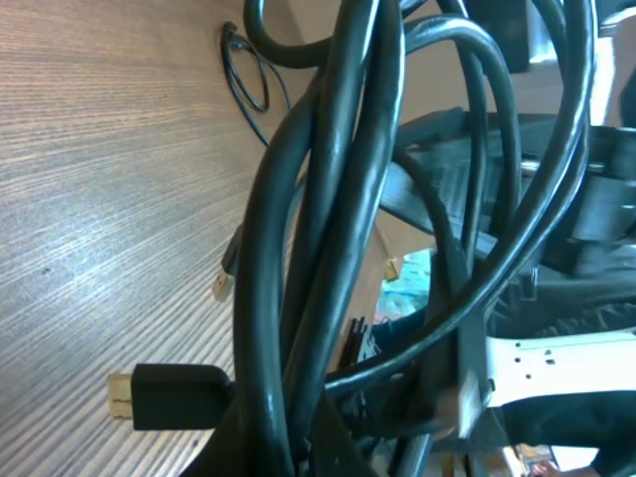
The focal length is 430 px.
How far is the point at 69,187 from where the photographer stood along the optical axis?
255 mm

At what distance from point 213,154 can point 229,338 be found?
0.185 metres

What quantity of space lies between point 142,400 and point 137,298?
0.534ft

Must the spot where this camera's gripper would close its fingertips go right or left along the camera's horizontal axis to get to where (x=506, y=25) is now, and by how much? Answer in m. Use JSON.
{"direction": "right", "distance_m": 0.093}

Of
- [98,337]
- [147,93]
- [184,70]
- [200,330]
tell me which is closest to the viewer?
[98,337]

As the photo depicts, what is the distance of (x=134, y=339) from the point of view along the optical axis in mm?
267

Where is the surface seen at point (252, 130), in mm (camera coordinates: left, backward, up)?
(82, -530, 134)

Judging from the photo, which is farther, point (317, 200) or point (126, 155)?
point (126, 155)

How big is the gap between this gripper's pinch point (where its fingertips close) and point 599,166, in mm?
160

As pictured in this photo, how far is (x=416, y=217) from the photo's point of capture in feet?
0.592

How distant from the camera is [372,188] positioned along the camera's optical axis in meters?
0.072

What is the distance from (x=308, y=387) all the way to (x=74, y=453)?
0.204 m

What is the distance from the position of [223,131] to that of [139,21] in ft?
0.426

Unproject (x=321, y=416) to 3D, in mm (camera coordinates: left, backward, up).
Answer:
(0, -71, -29)

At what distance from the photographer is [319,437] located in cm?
6.5

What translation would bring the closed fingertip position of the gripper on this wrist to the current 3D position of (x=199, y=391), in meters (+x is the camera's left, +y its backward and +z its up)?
(0.029, -0.038, -0.014)

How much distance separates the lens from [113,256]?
27.1 cm

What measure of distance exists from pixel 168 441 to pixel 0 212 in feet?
0.557

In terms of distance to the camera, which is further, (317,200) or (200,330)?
(200,330)

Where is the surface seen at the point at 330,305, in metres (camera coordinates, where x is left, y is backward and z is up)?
(-0.002, -0.071, -0.011)

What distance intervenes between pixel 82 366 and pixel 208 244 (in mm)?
163

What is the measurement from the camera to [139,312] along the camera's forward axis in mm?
278

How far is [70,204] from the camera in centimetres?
25.2

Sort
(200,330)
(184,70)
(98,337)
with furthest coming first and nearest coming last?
1. (184,70)
2. (200,330)
3. (98,337)

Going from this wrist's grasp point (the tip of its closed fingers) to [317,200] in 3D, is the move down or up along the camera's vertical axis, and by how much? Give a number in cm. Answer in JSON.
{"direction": "up", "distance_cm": 4.0}

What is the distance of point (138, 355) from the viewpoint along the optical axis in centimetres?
26.6

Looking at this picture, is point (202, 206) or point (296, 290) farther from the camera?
point (202, 206)
